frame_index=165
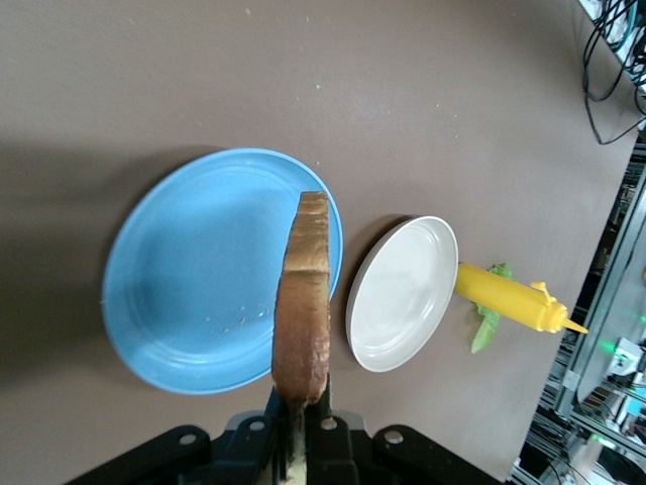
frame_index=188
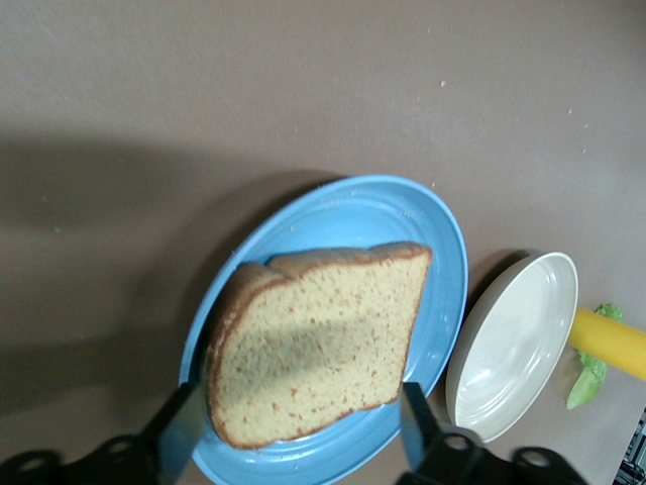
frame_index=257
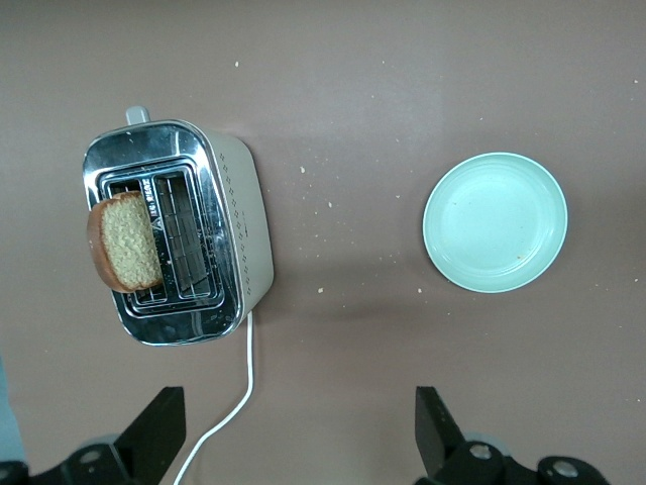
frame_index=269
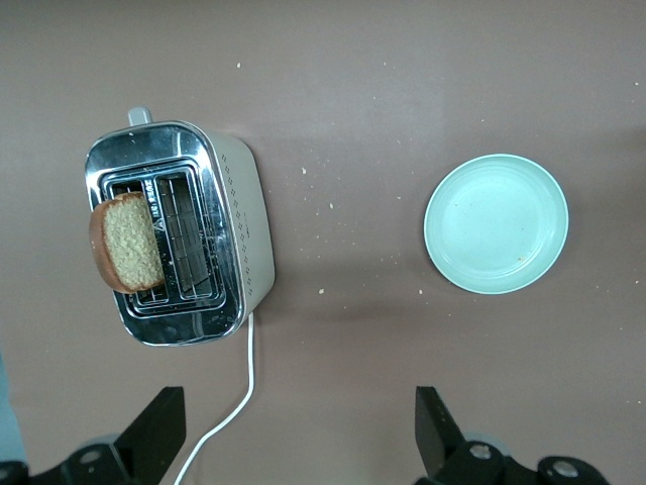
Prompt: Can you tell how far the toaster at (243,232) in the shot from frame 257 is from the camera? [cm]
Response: 46.4 centimeters

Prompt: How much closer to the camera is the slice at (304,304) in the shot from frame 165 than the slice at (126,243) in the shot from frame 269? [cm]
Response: 28.0 centimeters

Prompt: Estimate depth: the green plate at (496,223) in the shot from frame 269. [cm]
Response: 56.4 centimeters

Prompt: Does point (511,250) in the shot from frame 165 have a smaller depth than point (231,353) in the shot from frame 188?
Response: No

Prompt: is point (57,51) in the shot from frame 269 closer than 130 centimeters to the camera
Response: Yes

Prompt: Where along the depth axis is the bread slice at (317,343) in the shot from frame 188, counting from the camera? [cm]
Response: 20.9 centimeters

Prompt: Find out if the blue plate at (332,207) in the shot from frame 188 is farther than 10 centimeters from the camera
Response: Yes

